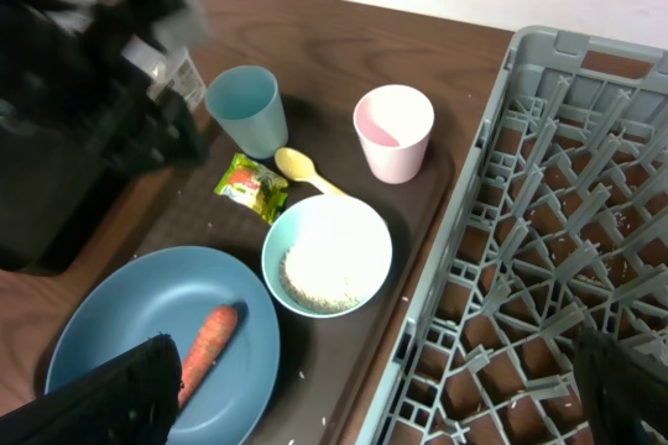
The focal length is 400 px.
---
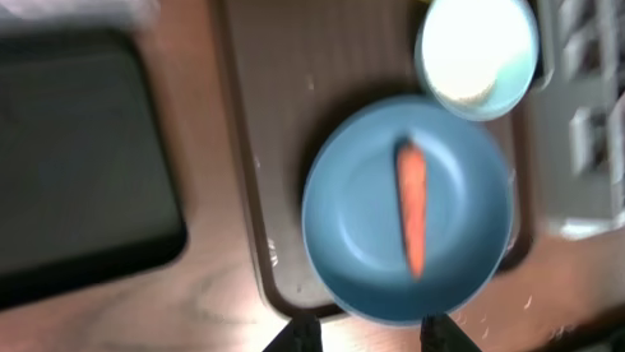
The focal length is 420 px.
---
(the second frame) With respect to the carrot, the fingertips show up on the left side of the frame.
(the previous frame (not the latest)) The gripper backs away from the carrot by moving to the right.
